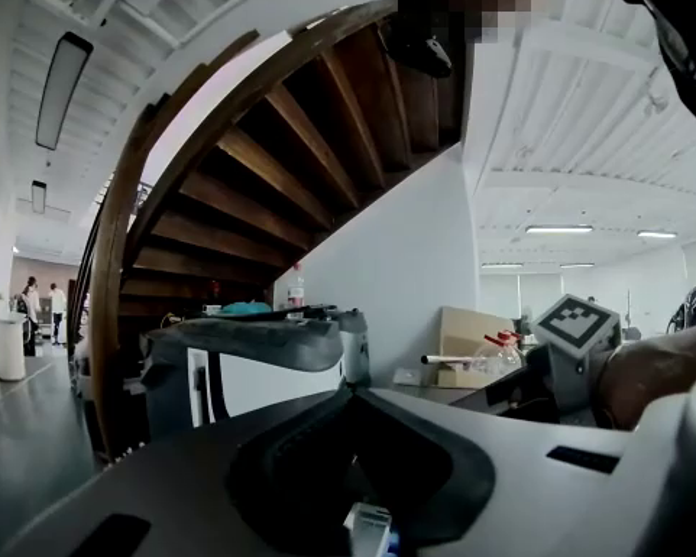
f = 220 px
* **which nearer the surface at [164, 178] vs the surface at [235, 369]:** The surface at [235, 369]
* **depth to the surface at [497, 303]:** 5.22 meters
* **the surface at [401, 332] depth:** 1.63 meters
